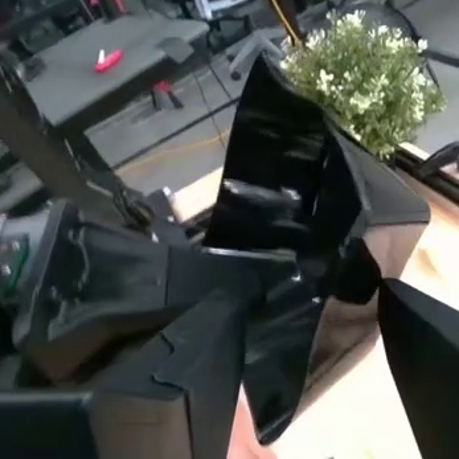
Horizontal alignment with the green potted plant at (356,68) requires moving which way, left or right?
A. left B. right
B
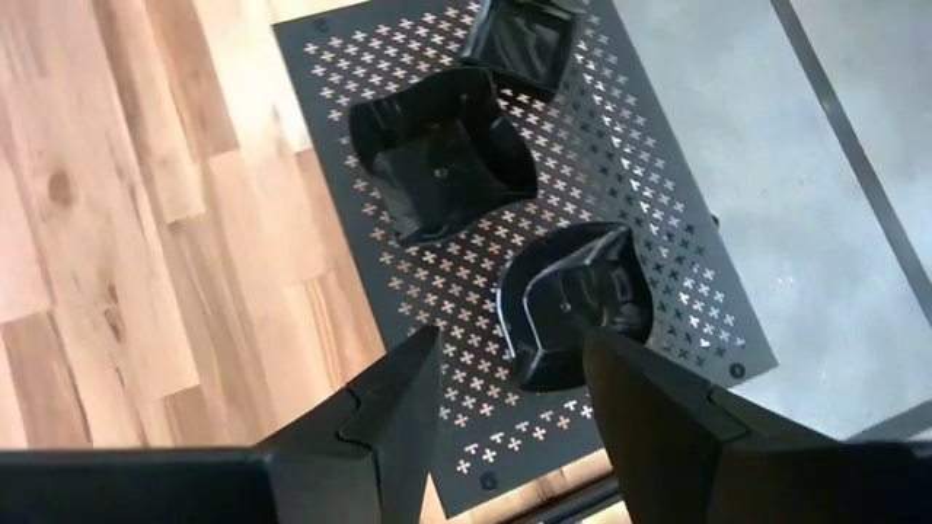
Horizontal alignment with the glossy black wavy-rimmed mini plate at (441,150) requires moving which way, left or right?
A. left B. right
A
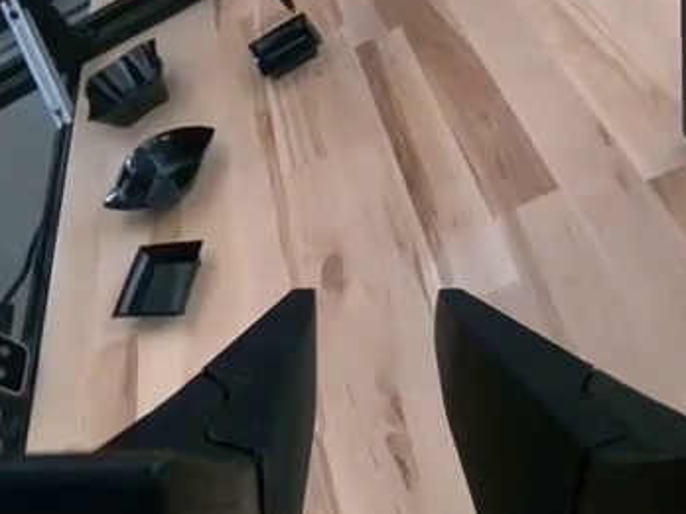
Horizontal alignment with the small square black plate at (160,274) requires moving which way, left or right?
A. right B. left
B
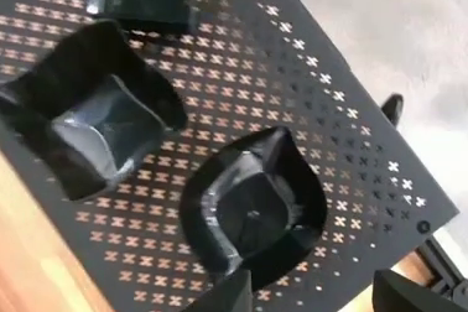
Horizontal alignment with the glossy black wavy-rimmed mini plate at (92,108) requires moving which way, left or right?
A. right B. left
B
